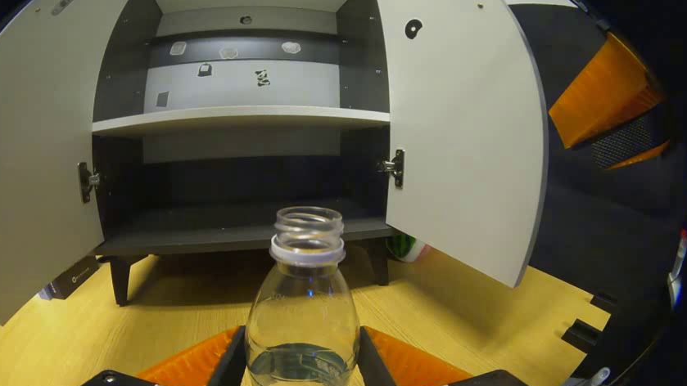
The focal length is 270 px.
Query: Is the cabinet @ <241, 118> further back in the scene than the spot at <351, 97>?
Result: No.
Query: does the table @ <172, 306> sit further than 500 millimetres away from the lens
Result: No.
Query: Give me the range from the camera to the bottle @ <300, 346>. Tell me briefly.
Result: 89 millimetres, roughly.
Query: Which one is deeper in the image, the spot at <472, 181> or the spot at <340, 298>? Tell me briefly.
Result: the spot at <472, 181>
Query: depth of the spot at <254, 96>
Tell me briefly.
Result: 597 millimetres from the camera.
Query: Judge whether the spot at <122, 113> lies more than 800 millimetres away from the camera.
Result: No.
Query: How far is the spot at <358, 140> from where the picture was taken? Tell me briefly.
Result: That's 549 millimetres.
